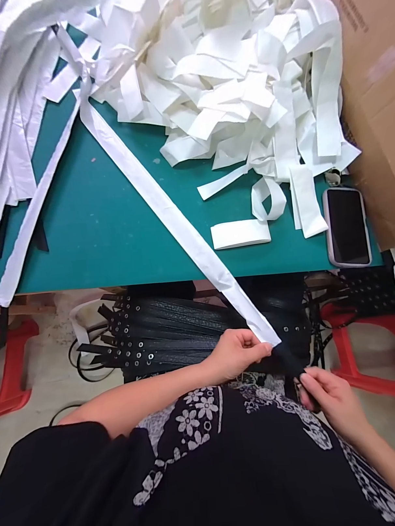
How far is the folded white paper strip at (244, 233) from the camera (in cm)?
41.7
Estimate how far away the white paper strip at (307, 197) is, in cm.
43.3
